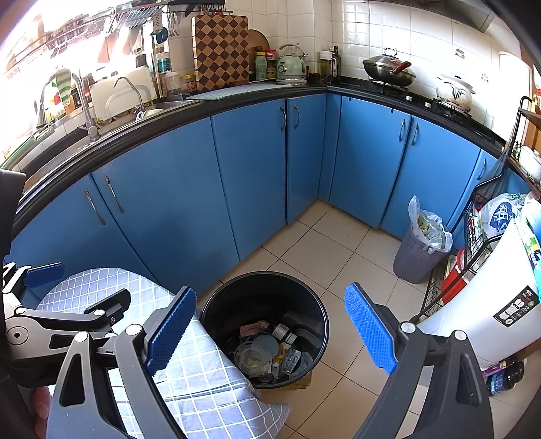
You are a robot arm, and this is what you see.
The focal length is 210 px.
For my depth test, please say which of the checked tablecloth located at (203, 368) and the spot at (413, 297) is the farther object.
the spot at (413, 297)
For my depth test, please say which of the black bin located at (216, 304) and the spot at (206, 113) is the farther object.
the spot at (206, 113)
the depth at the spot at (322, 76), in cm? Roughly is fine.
109 cm
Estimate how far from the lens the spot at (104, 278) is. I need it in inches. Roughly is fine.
12 in
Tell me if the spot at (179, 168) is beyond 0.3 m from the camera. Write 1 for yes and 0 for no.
1
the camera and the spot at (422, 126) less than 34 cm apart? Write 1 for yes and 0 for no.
0
